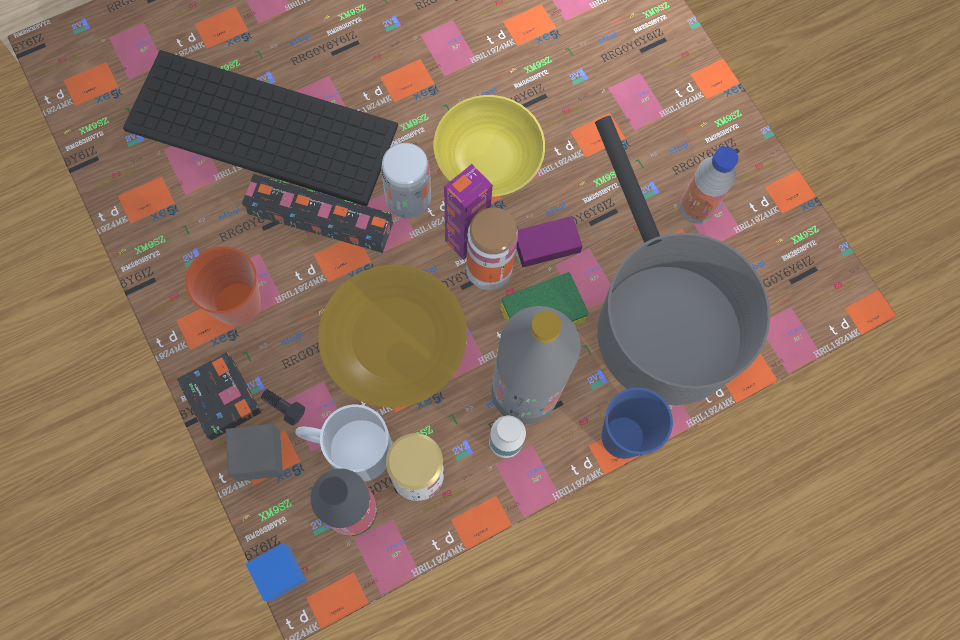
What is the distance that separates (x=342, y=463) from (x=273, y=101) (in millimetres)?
519

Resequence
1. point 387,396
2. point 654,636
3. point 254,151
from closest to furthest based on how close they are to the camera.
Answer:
point 387,396 < point 254,151 < point 654,636

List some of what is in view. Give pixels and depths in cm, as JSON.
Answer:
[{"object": "box", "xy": [318, 213], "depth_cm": 132.8}, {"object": "jar", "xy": [406, 180], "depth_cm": 126.0}]

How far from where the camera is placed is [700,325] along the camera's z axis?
1333 millimetres

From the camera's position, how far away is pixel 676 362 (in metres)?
1.318

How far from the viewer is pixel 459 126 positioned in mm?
1396

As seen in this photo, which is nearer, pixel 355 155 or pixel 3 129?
pixel 355 155

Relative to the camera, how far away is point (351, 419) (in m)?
1.270

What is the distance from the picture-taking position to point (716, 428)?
2.260 meters

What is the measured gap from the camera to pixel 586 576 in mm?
2160

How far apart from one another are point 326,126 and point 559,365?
0.547 m

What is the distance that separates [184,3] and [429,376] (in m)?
0.668

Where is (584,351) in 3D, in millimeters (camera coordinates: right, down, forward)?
(139, 42, 1323)

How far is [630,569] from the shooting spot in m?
2.167

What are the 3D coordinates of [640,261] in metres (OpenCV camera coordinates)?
(0.210, -0.077, 1.306)

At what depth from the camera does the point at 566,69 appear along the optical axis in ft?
4.732

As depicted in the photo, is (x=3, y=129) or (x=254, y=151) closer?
(x=254, y=151)

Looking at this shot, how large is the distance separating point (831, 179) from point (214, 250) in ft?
5.618
